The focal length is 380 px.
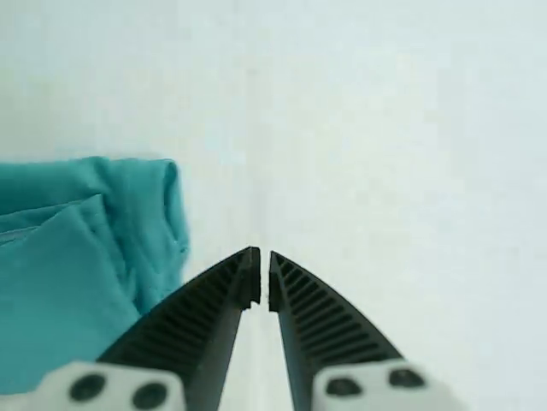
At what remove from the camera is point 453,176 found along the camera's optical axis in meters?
0.243

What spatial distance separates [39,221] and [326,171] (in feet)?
0.527

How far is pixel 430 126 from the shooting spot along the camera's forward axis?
9.59 inches

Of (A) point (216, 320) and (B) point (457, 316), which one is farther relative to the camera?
(B) point (457, 316)

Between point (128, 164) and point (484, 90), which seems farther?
point (484, 90)

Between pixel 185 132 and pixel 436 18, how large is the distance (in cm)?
17.6

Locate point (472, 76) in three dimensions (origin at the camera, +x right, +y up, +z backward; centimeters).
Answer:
(12.2, 8.3, -24.9)

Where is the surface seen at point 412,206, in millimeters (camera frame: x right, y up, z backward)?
(80, -1, -238)

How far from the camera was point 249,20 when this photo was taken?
0.234 metres

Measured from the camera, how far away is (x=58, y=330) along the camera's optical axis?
203mm

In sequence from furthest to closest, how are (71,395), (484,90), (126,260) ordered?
(484,90) > (126,260) > (71,395)

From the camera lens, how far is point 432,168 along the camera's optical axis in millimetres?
242

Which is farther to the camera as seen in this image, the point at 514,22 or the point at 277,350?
the point at 514,22

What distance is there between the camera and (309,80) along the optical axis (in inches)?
9.29

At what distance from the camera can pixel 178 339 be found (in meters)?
0.089

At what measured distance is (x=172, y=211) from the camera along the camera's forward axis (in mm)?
220

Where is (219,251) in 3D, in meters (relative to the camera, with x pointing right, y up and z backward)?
(-0.036, -0.026, -0.222)

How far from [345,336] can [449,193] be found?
0.592 feet

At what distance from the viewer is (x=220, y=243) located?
222mm

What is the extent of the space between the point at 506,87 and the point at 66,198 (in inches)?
10.84

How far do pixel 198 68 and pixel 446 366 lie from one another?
0.232m

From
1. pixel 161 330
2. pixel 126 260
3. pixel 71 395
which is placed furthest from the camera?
pixel 126 260
